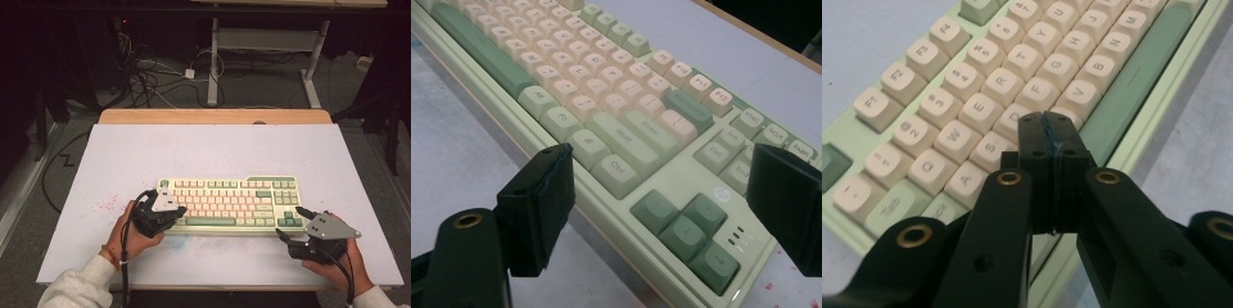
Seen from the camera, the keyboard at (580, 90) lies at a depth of 8in.
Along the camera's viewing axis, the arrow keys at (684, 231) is 5in out.
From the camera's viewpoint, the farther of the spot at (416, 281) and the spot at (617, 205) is the spot at (617, 205).
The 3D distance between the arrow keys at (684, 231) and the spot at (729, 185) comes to 2in.
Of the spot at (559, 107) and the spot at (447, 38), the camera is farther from the spot at (447, 38).
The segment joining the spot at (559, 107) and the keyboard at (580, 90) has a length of 1in.
